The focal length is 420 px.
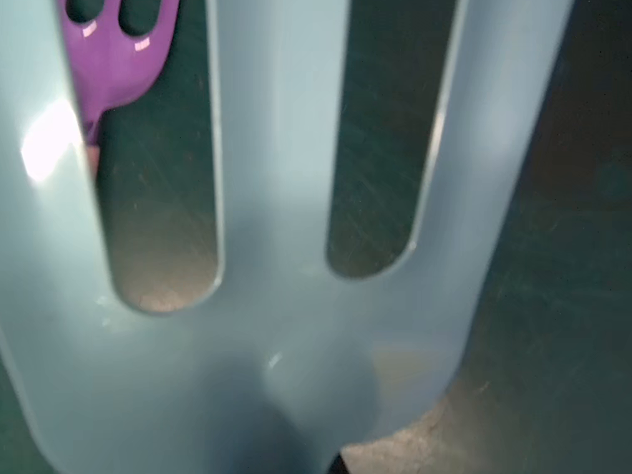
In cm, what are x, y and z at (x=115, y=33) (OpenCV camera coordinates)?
(-10.1, -9.5, 19.5)

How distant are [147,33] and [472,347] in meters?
0.204

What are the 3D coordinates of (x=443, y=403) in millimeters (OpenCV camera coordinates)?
(54, 69, 200)

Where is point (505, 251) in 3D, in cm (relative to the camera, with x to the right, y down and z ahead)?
(7.5, 0.5, 18.8)

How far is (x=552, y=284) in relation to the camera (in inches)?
7.35

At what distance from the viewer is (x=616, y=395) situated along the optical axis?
0.619 ft

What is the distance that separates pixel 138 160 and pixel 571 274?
201 mm

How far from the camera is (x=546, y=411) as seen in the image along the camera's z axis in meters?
0.193

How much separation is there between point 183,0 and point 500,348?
0.205 meters

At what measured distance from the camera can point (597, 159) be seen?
0.179 metres

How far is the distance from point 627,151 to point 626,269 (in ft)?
0.138

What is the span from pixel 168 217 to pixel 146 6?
0.098 m

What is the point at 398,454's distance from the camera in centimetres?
20.6

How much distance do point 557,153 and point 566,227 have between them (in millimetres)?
28

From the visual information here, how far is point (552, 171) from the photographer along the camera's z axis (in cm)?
18.2

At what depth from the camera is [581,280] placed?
185 millimetres

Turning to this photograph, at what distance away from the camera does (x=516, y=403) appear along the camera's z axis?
0.639 feet

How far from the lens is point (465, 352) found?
19.6 centimetres
